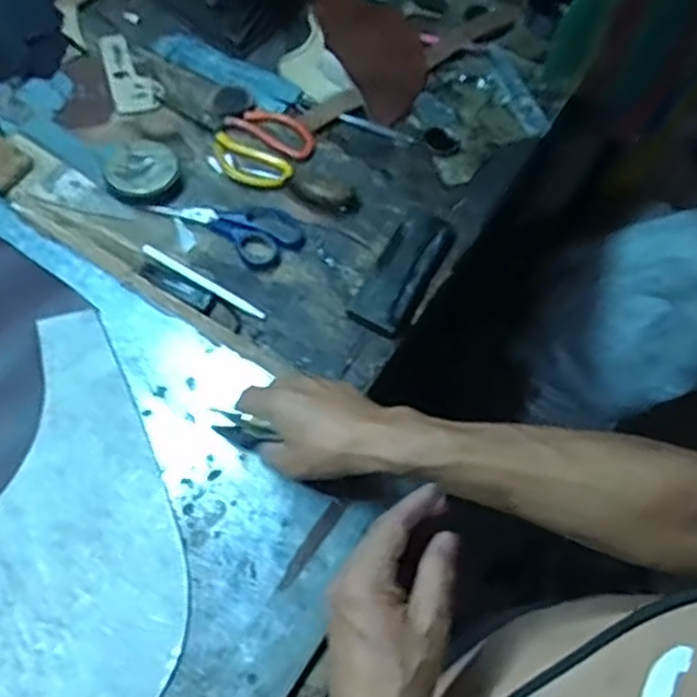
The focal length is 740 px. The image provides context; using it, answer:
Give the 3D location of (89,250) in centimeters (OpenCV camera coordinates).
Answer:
(-25.5, -9.7, 72.5)

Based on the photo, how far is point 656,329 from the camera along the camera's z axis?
1.15 metres

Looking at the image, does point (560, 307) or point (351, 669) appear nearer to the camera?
point (351, 669)

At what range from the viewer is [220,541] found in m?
0.58

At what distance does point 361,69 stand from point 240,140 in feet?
0.59

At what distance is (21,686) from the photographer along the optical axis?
52.4 cm

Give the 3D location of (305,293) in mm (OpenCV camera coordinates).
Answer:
(-43, -54, 724)

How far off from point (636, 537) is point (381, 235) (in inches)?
16.10

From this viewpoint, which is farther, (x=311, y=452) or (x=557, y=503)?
(x=311, y=452)

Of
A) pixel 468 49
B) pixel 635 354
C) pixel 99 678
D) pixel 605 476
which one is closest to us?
pixel 605 476

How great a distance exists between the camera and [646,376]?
122.1cm

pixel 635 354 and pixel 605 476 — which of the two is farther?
pixel 635 354

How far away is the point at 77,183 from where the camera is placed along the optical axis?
770 millimetres

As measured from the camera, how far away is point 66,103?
2.705ft

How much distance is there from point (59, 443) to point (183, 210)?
0.28 m

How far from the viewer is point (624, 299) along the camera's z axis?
3.804 ft

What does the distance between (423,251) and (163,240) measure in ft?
0.86

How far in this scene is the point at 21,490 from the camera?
591 mm

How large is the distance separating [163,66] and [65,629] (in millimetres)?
624

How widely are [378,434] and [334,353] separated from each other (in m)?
0.20

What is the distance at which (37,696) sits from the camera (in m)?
0.52

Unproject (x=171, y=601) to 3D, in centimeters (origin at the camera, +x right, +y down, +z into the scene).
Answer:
(-13.3, 19.0, 55.4)

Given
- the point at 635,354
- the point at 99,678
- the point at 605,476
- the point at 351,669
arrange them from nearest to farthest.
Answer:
the point at 351,669, the point at 605,476, the point at 99,678, the point at 635,354
